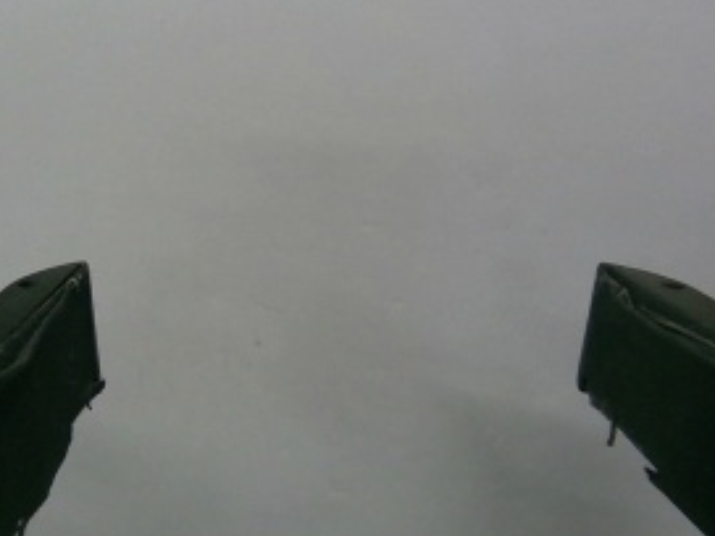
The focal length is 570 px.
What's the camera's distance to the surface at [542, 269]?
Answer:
It's about 16.0 cm away.
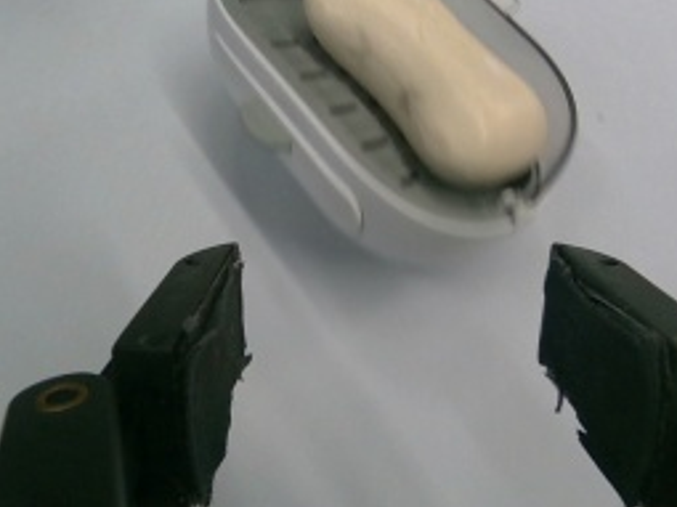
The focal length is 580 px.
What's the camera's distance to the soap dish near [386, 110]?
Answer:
It's about 17.3 cm away.
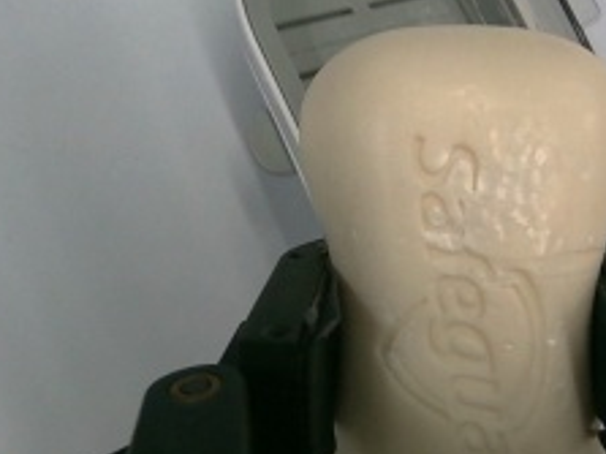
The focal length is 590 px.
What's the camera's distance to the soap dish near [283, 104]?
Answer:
It's about 15.7 cm away.
